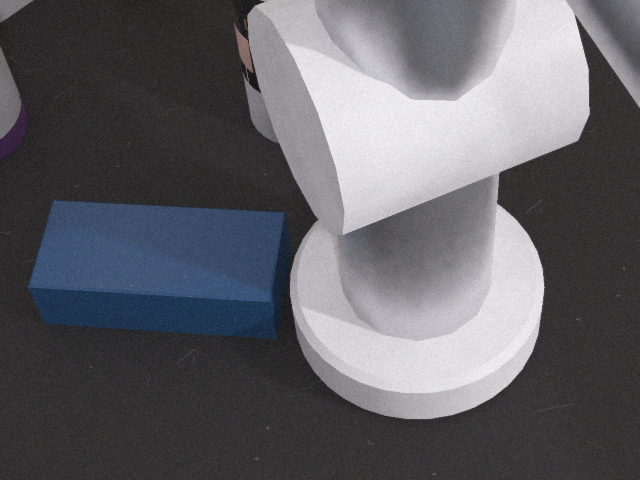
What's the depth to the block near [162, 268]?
638 mm from the camera.
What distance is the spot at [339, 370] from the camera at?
606 mm from the camera.
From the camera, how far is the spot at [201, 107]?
Around 750 mm.
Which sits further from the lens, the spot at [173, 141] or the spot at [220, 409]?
Looks like the spot at [173, 141].
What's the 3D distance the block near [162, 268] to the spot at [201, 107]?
Just about 146 mm.
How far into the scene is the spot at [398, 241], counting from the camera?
The depth is 541 mm.
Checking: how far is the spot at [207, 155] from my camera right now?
728 mm or so.
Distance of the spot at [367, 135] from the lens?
Roughly 459 mm from the viewpoint.
